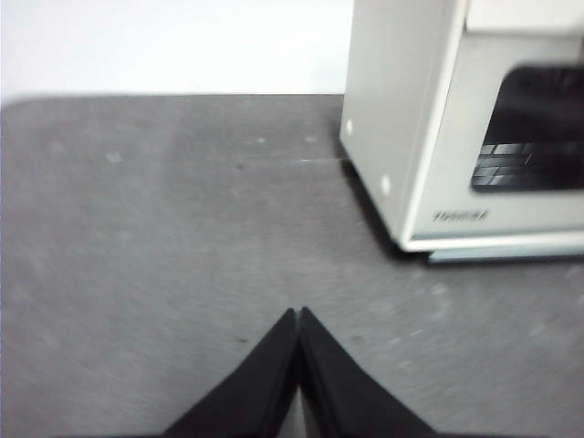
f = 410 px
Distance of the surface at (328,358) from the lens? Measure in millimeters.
88

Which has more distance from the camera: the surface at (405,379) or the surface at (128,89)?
surface at (128,89)

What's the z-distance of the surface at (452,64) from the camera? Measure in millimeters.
234

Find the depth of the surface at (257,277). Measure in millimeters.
312

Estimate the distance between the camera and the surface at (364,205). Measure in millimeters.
410

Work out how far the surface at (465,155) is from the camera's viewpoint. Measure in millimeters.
270

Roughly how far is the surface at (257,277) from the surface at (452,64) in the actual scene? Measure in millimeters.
193

